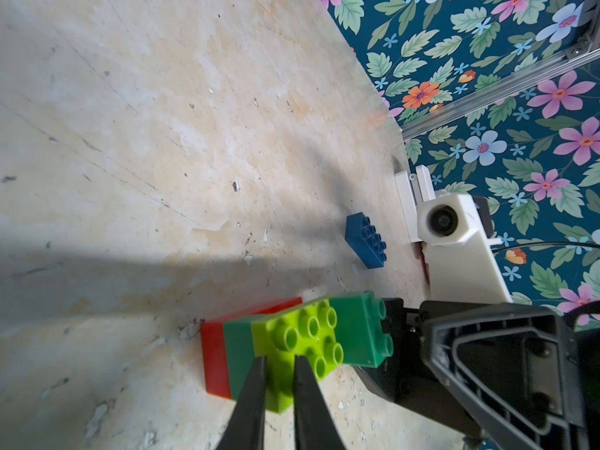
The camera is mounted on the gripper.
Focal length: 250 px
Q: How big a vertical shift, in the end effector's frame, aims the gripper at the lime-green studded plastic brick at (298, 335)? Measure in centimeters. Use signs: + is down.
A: -1.3
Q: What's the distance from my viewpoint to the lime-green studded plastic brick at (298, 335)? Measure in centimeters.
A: 9.2
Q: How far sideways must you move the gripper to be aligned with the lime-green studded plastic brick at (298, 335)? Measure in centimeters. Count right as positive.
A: 0.6
